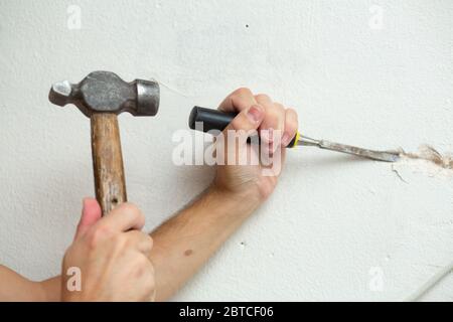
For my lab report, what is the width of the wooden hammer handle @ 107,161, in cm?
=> 3.1 cm
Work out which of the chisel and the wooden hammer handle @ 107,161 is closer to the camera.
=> the wooden hammer handle
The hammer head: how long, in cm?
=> 11.8 cm
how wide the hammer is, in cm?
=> 11.4 cm
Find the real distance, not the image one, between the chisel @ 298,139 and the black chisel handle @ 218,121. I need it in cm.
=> 10.6 cm
